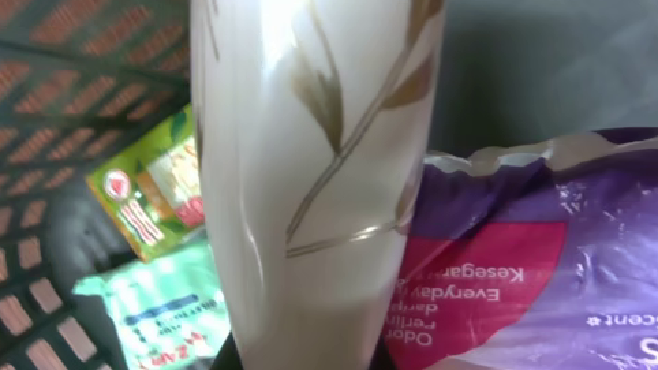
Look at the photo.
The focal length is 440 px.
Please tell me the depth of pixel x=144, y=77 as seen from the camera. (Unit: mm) ~187 millimeters
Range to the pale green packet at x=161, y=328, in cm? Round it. ~24 centimeters
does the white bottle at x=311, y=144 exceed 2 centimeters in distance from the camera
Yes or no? Yes
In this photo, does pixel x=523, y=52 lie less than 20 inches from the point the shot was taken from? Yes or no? Yes
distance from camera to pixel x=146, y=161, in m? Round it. ~0.21 meters
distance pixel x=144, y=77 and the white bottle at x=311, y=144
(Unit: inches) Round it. ~6 inches
